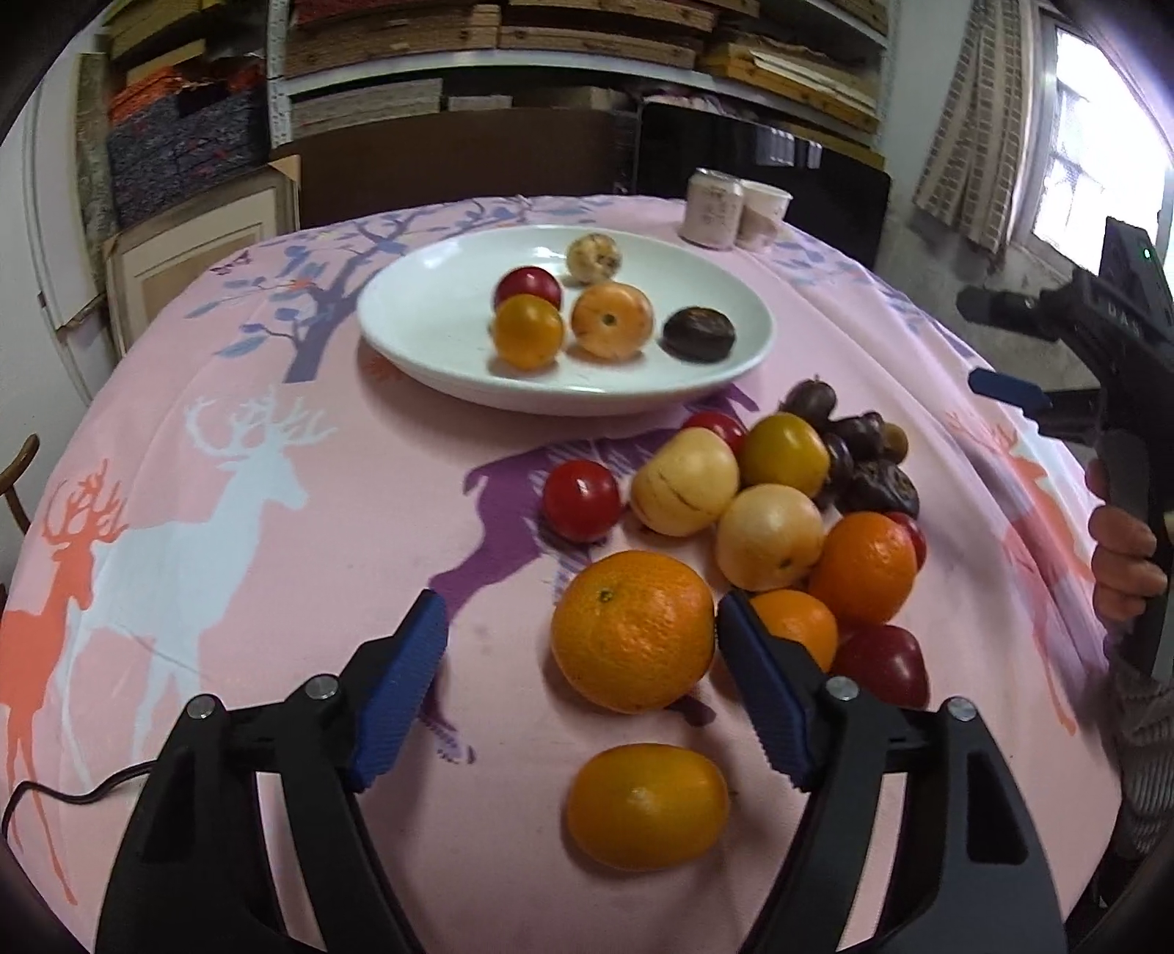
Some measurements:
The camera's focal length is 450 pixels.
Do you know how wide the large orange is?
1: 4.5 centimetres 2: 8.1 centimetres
1
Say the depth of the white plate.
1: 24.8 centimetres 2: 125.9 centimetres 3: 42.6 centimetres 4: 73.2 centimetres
1
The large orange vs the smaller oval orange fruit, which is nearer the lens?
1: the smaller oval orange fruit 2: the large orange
1
